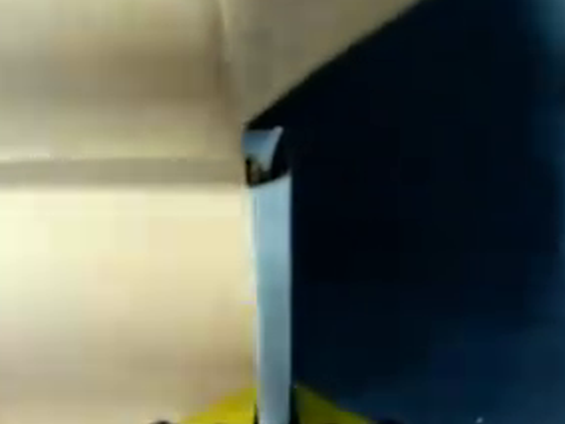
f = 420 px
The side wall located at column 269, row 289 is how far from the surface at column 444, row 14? About 7.3 centimeters apart.
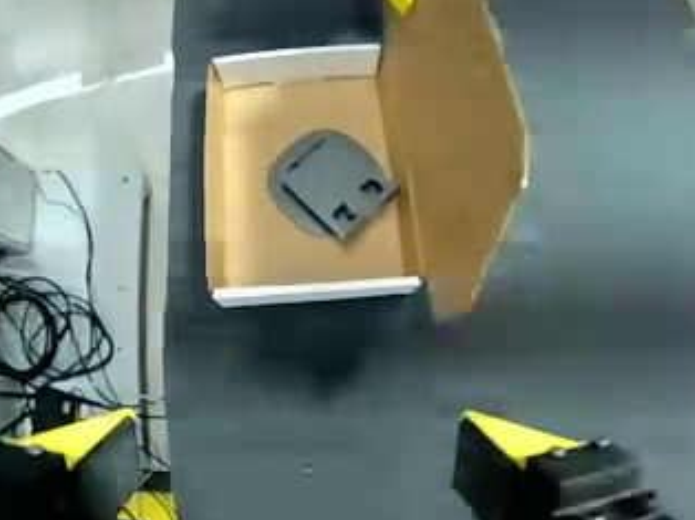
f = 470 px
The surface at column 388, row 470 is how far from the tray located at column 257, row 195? About 23.6 centimeters apart.
